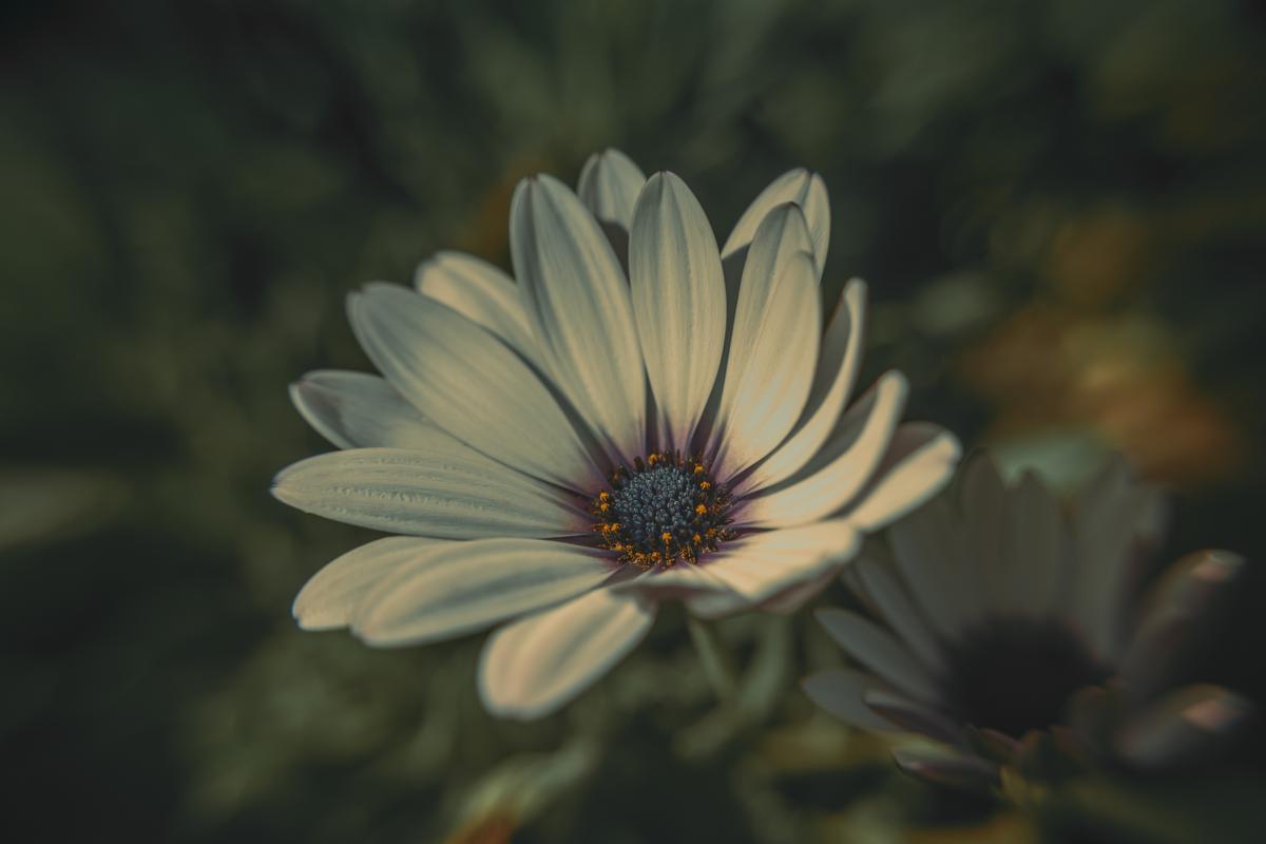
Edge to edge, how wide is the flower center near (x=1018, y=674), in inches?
0.6 in.
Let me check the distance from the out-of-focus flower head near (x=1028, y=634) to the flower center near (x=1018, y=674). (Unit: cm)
0.5 cm.
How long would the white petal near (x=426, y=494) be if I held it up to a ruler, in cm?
2.8 cm.
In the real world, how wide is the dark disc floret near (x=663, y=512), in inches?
0.5 in.
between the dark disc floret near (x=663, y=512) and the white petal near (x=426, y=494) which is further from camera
The dark disc floret.
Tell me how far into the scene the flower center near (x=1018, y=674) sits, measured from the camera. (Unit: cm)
13.5 cm.
